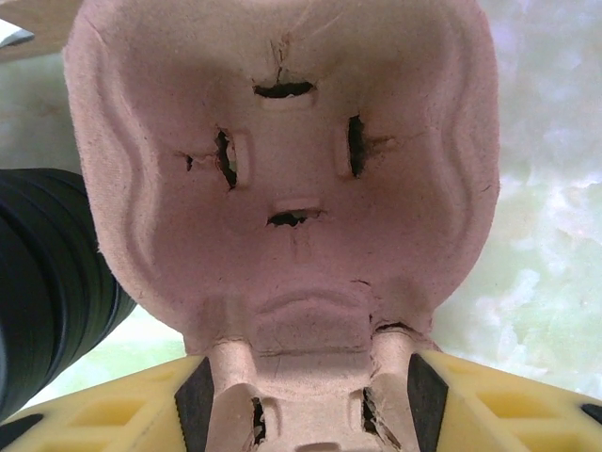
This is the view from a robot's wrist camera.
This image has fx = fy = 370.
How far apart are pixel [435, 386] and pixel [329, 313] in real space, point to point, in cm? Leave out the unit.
3.4
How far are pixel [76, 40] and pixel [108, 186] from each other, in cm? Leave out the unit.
3.4
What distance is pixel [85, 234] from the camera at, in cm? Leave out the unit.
13.9
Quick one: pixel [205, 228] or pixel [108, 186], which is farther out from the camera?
pixel [205, 228]
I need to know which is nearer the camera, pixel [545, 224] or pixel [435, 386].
pixel [435, 386]
